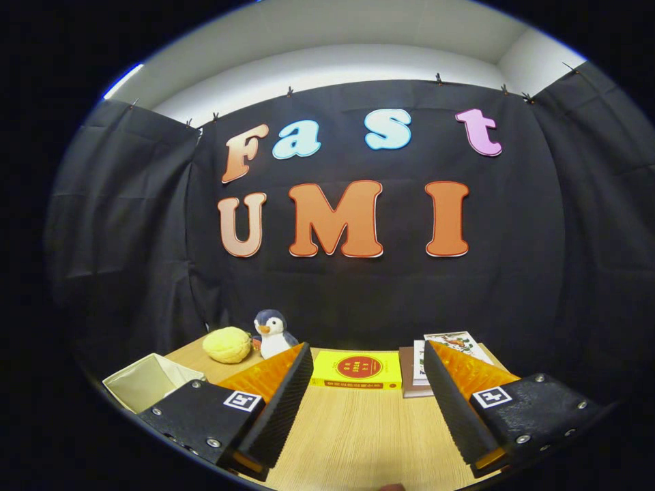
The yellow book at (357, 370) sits 20.6 in from the camera.
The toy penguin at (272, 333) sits 24.6 in from the camera.
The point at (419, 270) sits 29.4 in from the camera.
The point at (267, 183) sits 38.1 in from the camera.
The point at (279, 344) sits 24.1 in from the camera.
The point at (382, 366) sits 20.8 in from the camera.
